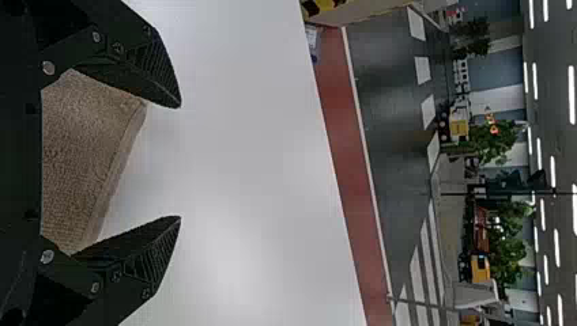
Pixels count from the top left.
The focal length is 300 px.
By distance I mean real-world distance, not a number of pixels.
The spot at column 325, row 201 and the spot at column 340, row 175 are 2.144 meters apart.
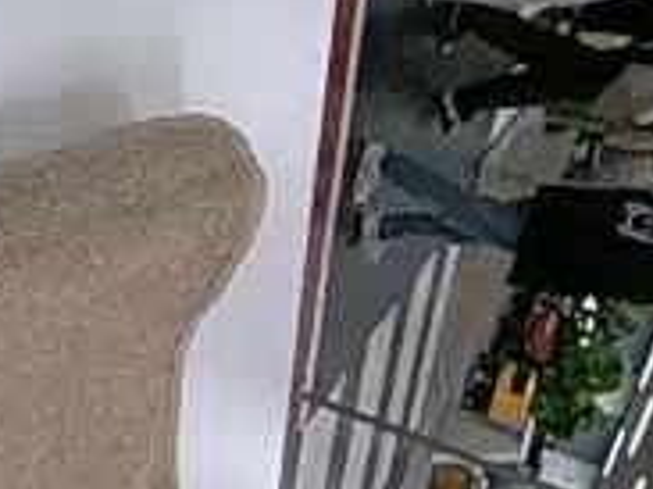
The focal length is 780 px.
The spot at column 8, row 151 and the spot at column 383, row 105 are 3.511 meters apart.
